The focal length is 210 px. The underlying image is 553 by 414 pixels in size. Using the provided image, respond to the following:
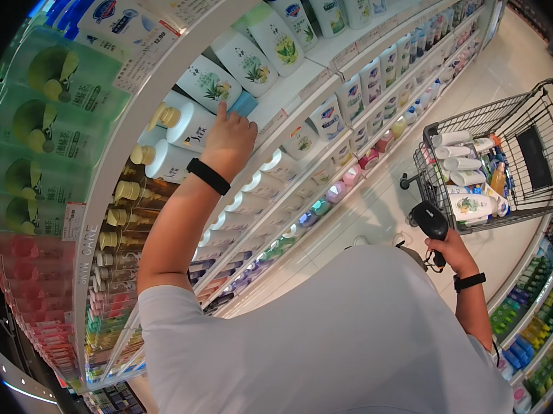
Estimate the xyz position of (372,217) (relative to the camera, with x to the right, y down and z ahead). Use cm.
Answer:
(59.9, 6.2, 123.0)

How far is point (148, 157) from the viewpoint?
32.0 cm

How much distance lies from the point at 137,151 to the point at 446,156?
0.835 meters

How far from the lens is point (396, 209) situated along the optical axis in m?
1.166

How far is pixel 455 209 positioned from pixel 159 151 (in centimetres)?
78.8

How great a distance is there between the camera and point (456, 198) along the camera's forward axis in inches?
19.70

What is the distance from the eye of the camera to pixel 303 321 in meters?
0.225

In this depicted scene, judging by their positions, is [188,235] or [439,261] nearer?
[188,235]

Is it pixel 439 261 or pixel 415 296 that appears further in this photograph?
pixel 439 261

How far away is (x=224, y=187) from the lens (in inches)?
12.83

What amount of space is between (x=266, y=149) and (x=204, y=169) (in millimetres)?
194

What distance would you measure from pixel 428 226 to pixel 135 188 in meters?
0.605

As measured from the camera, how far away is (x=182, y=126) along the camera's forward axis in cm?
31.8

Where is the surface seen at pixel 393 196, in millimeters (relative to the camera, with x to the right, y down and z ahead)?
(726, -72, 1186)

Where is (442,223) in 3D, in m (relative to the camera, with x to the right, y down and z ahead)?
(0.355, 0.031, 0.351)

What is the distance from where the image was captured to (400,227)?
1.166 meters

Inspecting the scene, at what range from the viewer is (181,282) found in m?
0.278

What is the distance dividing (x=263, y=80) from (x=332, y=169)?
0.577 meters

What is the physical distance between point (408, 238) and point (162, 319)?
1328 mm

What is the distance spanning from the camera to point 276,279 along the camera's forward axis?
198.9 cm
